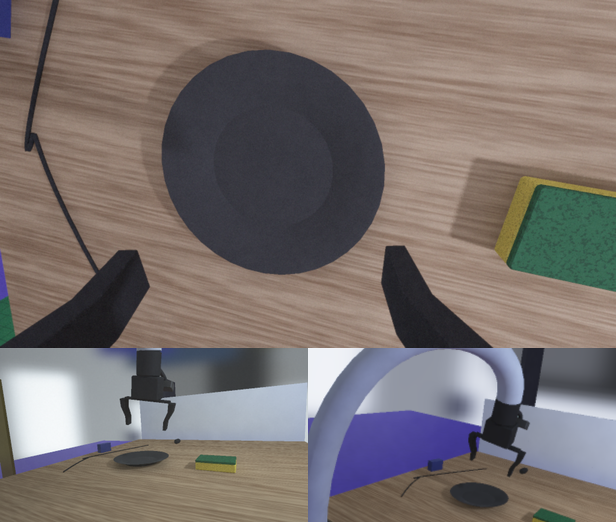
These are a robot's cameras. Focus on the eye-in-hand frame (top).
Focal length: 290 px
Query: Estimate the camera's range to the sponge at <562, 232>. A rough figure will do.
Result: roughly 7in
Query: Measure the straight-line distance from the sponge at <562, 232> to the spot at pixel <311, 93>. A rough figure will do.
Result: roughly 7in
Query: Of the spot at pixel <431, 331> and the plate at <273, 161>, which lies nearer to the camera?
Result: the spot at pixel <431, 331>
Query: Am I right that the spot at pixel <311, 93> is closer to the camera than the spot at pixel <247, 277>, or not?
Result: yes
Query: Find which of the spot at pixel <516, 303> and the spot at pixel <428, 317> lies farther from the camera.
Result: the spot at pixel <516, 303>
